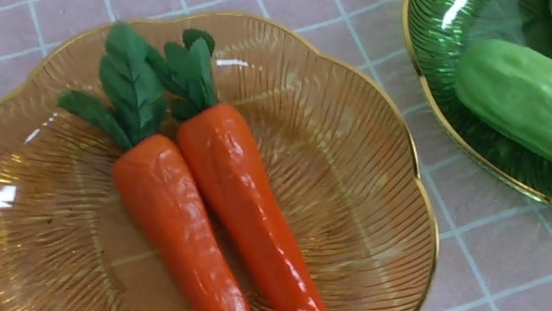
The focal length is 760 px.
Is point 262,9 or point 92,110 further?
point 262,9

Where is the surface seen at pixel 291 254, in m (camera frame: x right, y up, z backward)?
(0.008, -0.050, -0.384)

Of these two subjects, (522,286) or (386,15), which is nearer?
(522,286)

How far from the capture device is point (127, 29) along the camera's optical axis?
412 millimetres

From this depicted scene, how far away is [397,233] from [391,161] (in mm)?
40

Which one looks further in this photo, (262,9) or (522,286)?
(262,9)

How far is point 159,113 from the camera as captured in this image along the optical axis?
0.420 metres

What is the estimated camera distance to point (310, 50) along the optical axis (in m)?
0.436

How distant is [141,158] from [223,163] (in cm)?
4.3

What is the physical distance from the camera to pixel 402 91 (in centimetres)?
46.8

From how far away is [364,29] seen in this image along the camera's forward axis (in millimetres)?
493

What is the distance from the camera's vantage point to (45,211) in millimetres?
417

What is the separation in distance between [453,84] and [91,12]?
9.18 inches

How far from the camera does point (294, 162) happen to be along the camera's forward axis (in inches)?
17.41

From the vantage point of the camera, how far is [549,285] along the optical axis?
1.358ft

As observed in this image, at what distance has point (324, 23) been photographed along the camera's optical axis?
495mm

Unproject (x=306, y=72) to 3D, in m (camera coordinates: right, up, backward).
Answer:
(0.017, 0.047, -0.442)

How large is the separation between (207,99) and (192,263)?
0.310ft

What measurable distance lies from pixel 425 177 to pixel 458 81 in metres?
0.057

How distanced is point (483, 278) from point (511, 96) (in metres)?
0.099

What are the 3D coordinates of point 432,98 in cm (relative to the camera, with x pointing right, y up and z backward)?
(8.4, 3.1, -42.0)
